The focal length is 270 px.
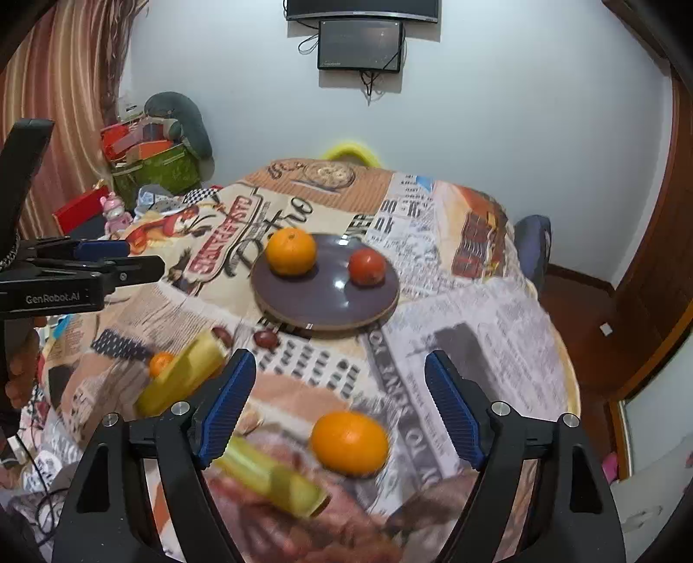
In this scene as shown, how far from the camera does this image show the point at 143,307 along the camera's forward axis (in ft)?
0.947

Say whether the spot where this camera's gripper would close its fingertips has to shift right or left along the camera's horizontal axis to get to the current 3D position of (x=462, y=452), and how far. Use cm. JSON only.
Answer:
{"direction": "right", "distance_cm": 3.8}

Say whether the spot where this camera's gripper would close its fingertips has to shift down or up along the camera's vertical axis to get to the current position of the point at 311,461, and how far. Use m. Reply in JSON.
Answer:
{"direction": "down", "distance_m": 0.114}

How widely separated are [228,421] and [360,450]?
0.408 ft

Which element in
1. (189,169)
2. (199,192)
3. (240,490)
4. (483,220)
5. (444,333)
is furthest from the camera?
(189,169)

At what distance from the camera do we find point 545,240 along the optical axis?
1.058m

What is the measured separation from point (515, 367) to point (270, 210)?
0.504 meters

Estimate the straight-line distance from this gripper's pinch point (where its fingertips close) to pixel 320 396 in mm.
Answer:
131

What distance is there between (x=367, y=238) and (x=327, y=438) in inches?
13.71

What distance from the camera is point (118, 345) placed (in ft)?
0.811

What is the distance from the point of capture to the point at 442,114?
1.030 metres

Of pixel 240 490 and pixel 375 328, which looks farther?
pixel 375 328

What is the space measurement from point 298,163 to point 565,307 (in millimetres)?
1608

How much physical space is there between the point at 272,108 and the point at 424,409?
4.927 feet

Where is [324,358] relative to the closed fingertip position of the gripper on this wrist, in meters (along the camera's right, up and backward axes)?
(-0.016, -0.038, -0.142)

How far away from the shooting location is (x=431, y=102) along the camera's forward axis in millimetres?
1005

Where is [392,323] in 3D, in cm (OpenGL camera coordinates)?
(6.4, -4.4, -31.4)

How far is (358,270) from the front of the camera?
1.110 ft

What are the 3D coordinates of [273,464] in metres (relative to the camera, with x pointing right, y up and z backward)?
(-0.050, -0.134, -0.166)

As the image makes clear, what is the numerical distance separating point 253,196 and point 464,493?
61.2cm

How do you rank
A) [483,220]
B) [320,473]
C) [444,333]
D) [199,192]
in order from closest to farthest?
[320,473], [444,333], [483,220], [199,192]

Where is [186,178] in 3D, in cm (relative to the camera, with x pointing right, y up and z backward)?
(-94.4, 67.0, -137.2)

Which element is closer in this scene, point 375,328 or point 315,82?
point 375,328

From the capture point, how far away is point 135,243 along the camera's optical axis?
1.227 feet

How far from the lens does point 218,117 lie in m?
1.243

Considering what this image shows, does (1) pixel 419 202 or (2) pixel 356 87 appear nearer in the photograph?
(1) pixel 419 202

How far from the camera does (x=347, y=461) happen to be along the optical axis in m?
0.165
